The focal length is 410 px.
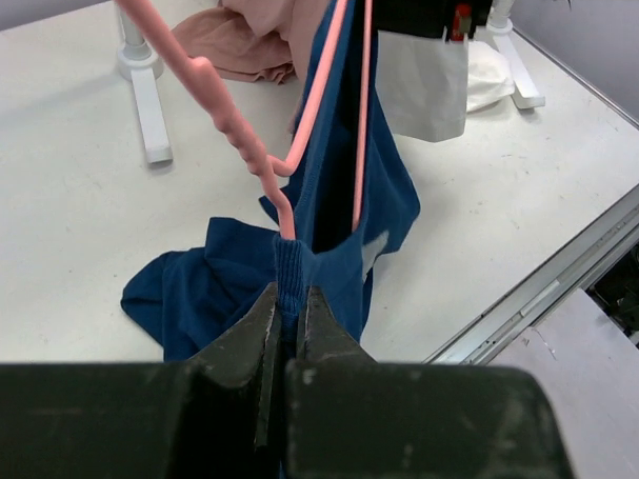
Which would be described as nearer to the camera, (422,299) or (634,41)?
(422,299)

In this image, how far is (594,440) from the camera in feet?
1.393

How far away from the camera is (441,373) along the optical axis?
0.034 metres

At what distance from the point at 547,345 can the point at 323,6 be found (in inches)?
17.14

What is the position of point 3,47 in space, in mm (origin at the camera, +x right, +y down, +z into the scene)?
(-439, -266, 565)

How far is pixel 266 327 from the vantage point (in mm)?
100

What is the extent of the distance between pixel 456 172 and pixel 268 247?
28.5cm

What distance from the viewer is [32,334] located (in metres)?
0.400

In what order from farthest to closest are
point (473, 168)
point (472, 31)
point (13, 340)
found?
point (473, 168) > point (13, 340) > point (472, 31)

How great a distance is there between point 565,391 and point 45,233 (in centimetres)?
59.6

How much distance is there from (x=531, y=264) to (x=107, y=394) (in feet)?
1.827

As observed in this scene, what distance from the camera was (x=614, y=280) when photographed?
1.690 feet

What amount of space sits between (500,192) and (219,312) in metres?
0.399

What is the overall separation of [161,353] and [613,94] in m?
0.819

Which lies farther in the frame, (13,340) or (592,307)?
(592,307)

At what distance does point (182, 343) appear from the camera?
0.403 m

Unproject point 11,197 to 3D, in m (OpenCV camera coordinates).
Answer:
(-0.355, -0.049, 0.464)

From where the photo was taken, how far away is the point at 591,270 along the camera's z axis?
1.731 ft

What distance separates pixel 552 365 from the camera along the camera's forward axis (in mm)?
455

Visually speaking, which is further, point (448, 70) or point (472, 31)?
point (448, 70)

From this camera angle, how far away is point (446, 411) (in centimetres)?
3.2

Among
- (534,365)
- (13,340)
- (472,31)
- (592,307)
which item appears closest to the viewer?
(472,31)

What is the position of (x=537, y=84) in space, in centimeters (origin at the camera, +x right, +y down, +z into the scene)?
(35.3, -25.1, 67.4)
